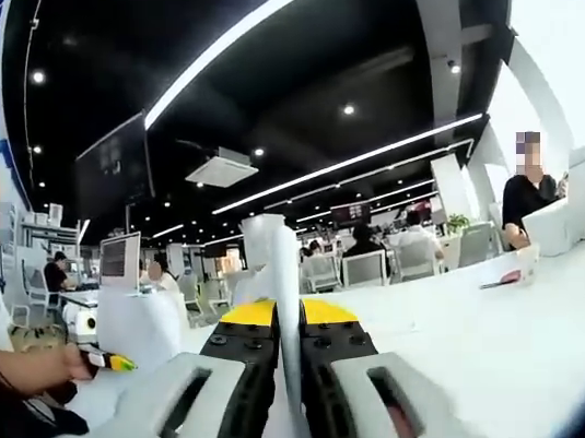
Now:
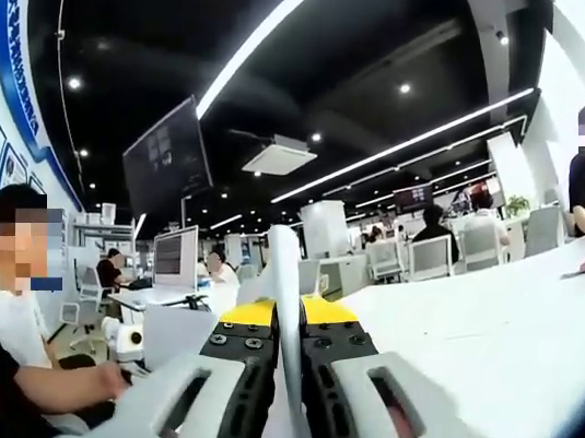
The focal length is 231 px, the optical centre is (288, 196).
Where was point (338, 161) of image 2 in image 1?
[280, 176]
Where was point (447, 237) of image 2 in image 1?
[381, 252]
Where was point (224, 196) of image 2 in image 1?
[167, 204]
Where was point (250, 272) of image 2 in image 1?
[191, 282]
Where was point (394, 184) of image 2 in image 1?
[335, 200]
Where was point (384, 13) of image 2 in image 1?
[339, 37]
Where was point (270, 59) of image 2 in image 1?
[223, 73]
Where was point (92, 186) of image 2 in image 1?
[41, 184]
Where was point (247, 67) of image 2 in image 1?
[201, 78]
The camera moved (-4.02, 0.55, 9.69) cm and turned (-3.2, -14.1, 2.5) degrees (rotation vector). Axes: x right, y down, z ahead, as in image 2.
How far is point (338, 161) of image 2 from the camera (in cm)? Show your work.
In image 1: (280, 176)
Lens distortion: small
Without the rotation = (280, 176) rotated by (3.2, 14.1, -2.5) degrees = (337, 161)
Disparity in x = 337 - 338 = -1 px, too small to triangulate
Depth ≈ 467.9 cm
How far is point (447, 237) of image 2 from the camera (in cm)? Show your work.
In image 1: (381, 252)
Lens distortion: too large to triangulate
Depth ≈ 170.9 cm
